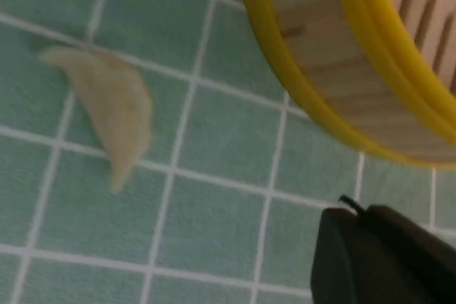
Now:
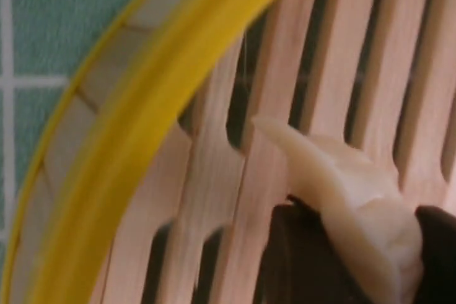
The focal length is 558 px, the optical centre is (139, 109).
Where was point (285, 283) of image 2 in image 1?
on the gripper
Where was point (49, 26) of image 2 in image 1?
out of view
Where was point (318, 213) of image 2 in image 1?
on the gripper
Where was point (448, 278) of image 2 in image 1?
on the gripper
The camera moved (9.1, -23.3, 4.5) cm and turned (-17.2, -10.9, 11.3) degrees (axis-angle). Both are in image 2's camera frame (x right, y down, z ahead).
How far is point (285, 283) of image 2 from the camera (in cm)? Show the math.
Match in image 1: it moves with the camera, so can't triangulate
Depth ≈ 8.4 cm
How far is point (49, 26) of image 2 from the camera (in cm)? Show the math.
Match in image 1: out of view, so can't triangulate
Depth ≈ 14.7 cm
